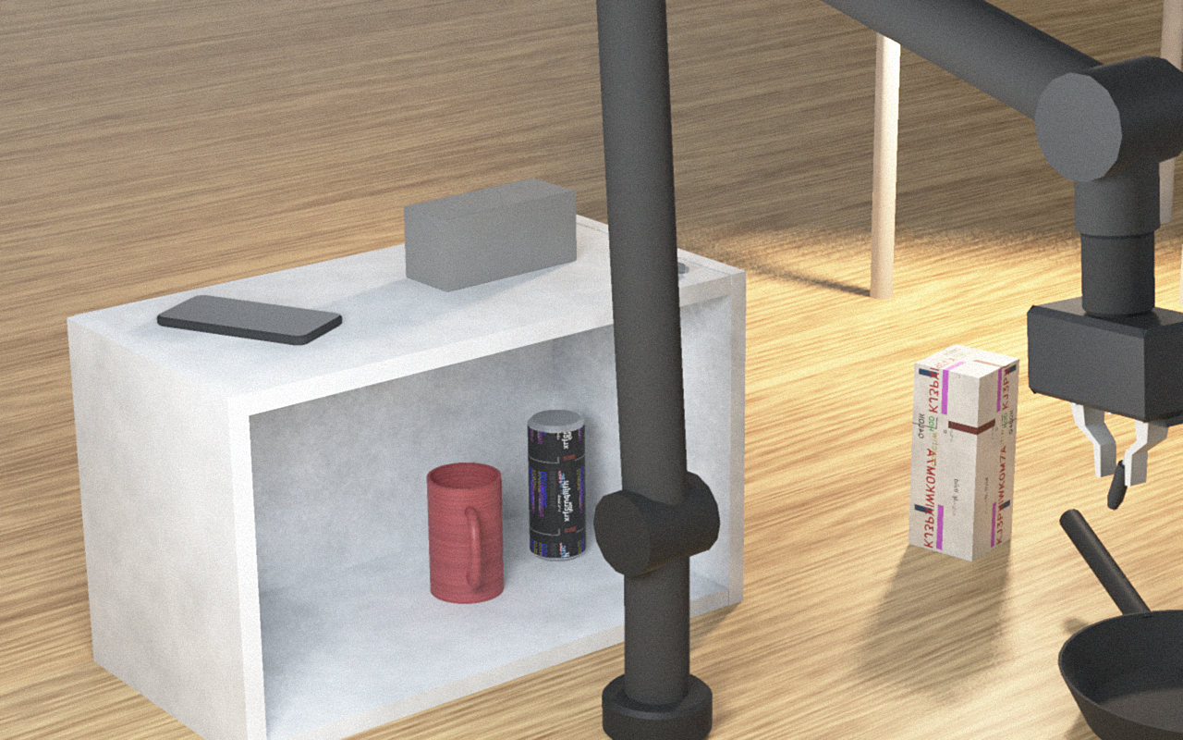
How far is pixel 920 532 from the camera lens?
2462mm

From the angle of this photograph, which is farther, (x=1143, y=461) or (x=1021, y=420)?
(x=1021, y=420)

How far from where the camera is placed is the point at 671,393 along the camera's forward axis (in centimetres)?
200.3

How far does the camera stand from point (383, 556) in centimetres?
241.6

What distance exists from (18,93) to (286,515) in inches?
87.72

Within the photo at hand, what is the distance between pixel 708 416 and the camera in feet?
7.58

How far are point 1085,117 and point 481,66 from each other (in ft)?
9.89

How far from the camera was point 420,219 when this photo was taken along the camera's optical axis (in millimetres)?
2209

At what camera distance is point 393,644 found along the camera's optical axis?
2.23 m

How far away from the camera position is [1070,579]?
239.2cm

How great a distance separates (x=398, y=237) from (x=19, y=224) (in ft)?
1.77

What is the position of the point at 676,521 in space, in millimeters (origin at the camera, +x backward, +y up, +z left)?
(-2022, -118, -66)

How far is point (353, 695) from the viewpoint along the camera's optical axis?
213.9cm

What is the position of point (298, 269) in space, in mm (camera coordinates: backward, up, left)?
(-2272, 88, 257)

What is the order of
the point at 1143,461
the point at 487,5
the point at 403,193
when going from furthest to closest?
the point at 487,5
the point at 403,193
the point at 1143,461

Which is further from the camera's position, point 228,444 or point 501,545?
point 501,545

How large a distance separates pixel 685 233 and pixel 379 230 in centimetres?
41.9
